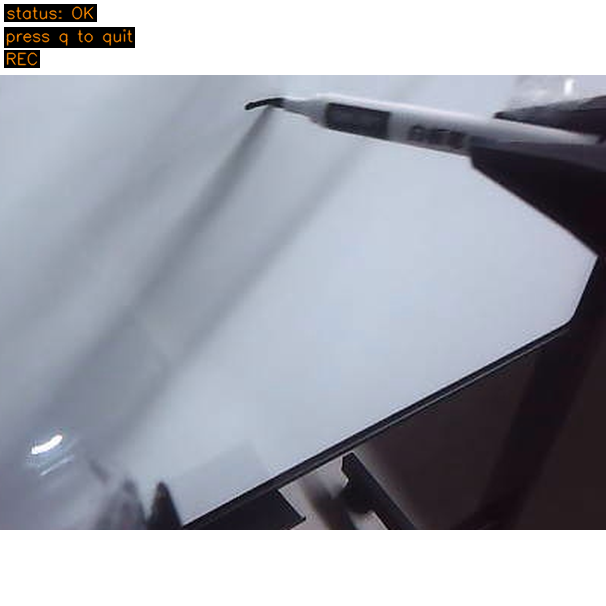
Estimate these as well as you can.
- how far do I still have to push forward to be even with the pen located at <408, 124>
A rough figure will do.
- approx. 18 centimeters
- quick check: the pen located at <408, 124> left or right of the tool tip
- right
